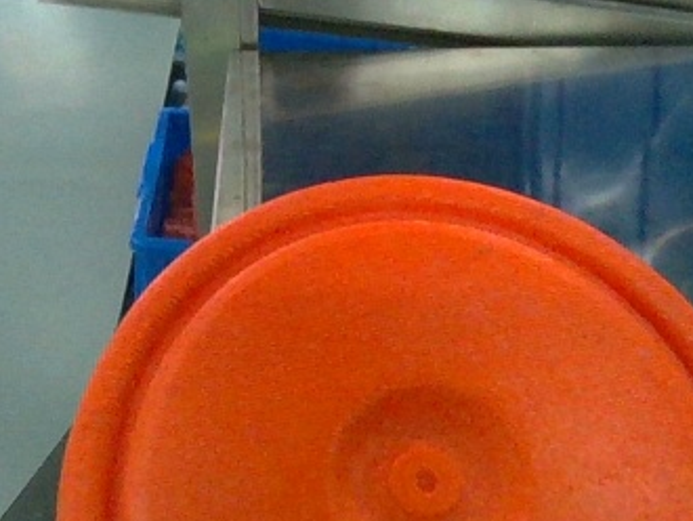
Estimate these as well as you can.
Give me the range from the camera to the spot at (370, 446). I need it in m. 0.069
Give me the range from the camera to the round orange capacitor seen at (433, 442). I need it in m. 0.069
Give me the range from the camera to the spot at (559, 328). I need it in m. 0.069
Give me the range from the camera to the spot at (654, 383). I need it in m. 0.069
Give me the range from the camera to the spot at (565, 307). I need it in m. 0.069
Give me the range from the camera to the spot at (343, 372). I need it in m. 0.068
How far away from the viewer does the spot at (689, 356) sit? I need it in m. 0.070
Please report the distance between the lens and the spot at (641, 40). I need it in m. 0.766
